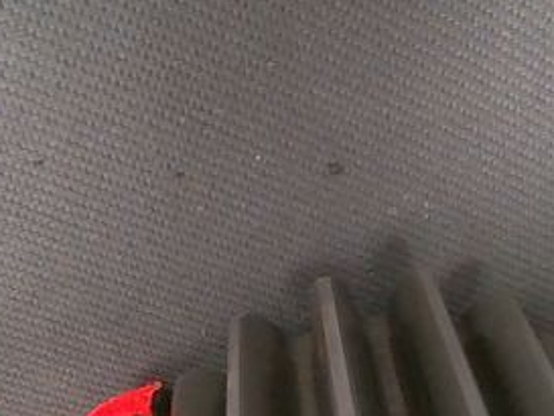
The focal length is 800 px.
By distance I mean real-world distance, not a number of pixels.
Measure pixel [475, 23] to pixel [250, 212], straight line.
3.0 cm

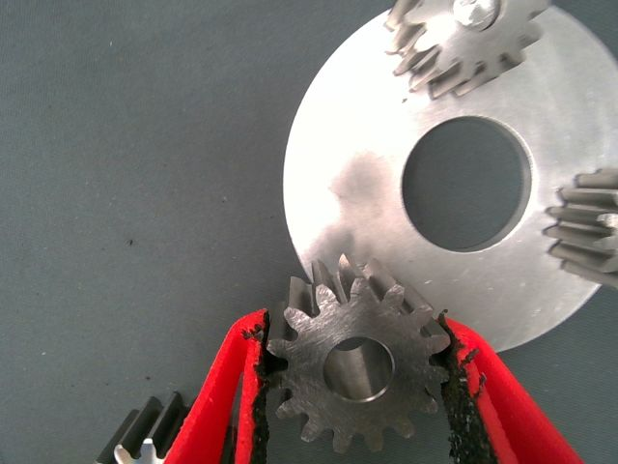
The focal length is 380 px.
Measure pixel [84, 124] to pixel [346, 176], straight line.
10.0 cm

